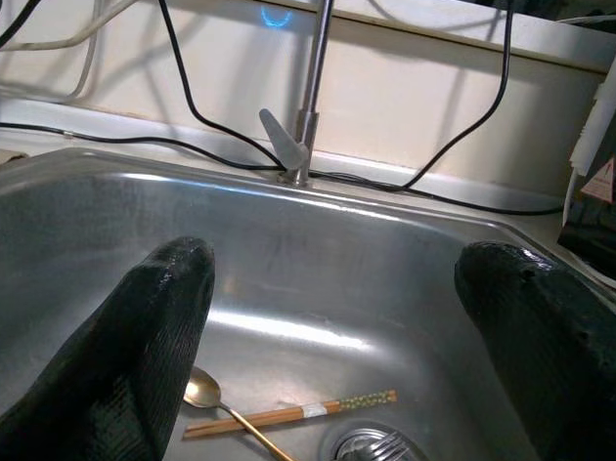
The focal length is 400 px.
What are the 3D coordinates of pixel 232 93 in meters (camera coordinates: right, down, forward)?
(-0.101, -0.183, 0.525)

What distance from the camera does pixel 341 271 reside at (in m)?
0.488

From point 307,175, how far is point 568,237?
30.3 cm

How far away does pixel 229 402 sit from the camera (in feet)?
1.331

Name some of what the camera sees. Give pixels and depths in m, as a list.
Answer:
- gold-coloured metal spoon (205, 393): 0.397 m
- grey metal faucet (305, 121): 0.472 m
- round metal drain (372, 446): 0.394 m

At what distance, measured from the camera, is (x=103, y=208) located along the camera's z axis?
42.3cm

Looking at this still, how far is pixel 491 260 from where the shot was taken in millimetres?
89

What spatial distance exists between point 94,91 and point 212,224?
10.00 inches

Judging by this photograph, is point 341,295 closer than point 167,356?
No

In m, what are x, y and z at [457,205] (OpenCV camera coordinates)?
(0.208, -0.035, 0.552)

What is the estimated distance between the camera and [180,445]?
0.355 metres

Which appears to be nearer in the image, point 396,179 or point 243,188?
point 243,188

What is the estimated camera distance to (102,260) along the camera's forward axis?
1.439ft

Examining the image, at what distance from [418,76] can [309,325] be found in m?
0.352

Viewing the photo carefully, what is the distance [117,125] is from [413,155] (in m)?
0.405

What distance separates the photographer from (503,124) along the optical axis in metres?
0.538

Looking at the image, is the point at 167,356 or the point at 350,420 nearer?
the point at 167,356

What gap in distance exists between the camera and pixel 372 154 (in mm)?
555
